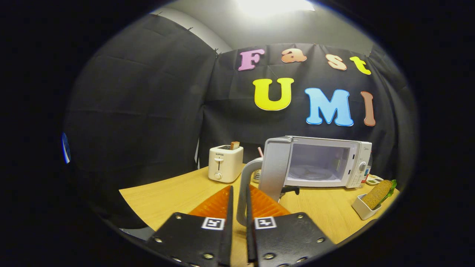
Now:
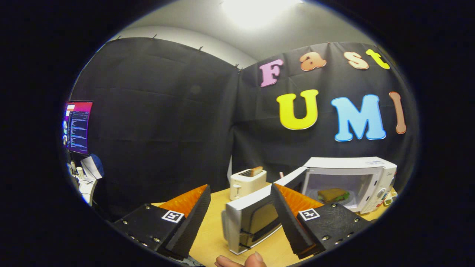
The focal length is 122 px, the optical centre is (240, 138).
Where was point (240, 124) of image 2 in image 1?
[211, 103]
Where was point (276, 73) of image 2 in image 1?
[255, 60]
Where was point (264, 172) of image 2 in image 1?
[241, 148]
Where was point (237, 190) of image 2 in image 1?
[218, 165]
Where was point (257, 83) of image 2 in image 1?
[234, 67]
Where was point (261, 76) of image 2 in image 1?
[240, 61]
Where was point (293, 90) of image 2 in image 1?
[270, 76]
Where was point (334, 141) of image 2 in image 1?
[305, 123]
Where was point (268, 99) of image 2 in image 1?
[244, 82]
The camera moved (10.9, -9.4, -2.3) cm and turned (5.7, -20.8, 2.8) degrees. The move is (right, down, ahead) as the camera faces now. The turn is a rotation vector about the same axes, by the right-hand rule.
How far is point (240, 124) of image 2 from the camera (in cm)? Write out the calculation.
Same point in image 1: (211, 103)
Lens distortion: too large to triangulate
Depth by eye ≈ 108.1 cm
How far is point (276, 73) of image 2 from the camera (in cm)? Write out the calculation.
Same point in image 1: (255, 60)
Lens distortion: too large to triangulate
Depth by eye ≈ 91.0 cm
